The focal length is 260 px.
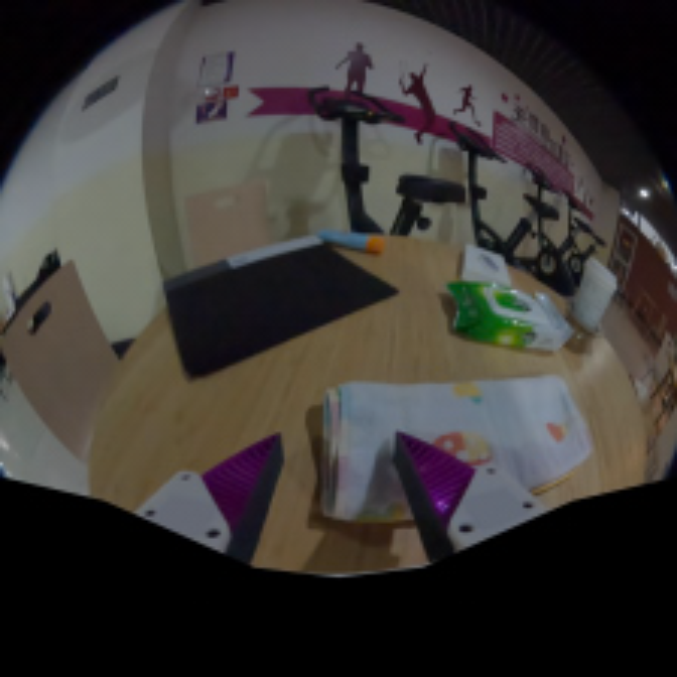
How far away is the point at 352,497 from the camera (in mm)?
149

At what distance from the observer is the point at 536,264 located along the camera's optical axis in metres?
2.42

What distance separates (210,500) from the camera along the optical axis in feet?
0.25

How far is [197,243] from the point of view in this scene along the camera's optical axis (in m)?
0.96

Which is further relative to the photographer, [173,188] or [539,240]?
[539,240]

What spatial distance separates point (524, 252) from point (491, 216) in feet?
3.41

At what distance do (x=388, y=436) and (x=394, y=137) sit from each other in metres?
2.09

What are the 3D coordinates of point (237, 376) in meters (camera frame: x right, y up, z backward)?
(-0.105, -0.040, -0.258)

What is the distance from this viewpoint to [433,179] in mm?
794

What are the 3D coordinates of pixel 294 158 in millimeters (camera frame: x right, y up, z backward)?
(-289, 1175, -1434)

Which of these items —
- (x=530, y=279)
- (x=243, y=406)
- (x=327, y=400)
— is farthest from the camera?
(x=530, y=279)

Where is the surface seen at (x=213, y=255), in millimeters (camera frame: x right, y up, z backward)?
(-554, 362, -1036)

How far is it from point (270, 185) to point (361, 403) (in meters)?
1.74

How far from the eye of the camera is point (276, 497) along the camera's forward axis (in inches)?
6.67

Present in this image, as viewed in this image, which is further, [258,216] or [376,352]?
[258,216]

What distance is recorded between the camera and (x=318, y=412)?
233 mm

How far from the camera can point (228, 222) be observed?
39.72 inches

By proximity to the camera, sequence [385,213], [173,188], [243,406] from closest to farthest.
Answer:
[243,406] → [173,188] → [385,213]

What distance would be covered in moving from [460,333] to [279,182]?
1.66m

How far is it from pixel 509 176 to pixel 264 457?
3.17 meters

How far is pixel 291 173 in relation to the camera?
1.50 meters

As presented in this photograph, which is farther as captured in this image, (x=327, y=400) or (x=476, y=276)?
(x=476, y=276)

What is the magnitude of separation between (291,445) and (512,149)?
321.8 centimetres
